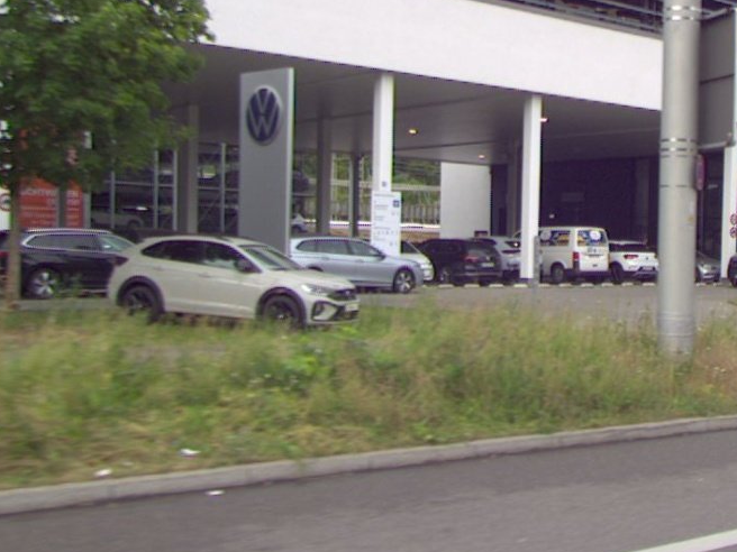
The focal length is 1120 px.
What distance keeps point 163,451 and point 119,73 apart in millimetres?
12962

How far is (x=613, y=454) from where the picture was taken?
373 inches

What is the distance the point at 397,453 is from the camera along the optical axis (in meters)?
9.08

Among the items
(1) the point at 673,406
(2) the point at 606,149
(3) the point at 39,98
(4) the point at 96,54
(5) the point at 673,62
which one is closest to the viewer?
(1) the point at 673,406

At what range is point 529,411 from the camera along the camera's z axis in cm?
1042

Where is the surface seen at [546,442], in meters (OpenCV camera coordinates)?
(1.62, 1.45, 9.94)

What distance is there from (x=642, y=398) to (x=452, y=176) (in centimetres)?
6183

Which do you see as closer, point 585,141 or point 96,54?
point 96,54

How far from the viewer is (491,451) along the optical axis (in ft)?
31.7

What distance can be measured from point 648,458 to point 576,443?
0.94 meters

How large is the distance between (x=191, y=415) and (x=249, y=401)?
58 cm

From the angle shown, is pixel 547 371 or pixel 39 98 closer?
pixel 547 371

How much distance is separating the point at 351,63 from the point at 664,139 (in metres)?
19.0

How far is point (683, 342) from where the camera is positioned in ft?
43.0

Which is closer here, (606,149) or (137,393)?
(137,393)

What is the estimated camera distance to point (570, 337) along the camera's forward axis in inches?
499

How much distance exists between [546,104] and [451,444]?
31644mm

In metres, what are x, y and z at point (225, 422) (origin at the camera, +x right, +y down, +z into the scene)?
(-1.12, 1.14, 9.26)

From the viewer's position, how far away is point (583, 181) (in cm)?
6249

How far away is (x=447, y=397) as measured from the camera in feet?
33.8

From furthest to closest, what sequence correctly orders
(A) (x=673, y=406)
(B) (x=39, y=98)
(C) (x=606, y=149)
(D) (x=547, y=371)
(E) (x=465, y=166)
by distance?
1. (E) (x=465, y=166)
2. (C) (x=606, y=149)
3. (B) (x=39, y=98)
4. (A) (x=673, y=406)
5. (D) (x=547, y=371)

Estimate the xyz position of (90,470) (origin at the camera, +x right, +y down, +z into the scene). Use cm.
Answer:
(-190, 131, 810)

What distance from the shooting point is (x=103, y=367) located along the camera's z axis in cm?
1000
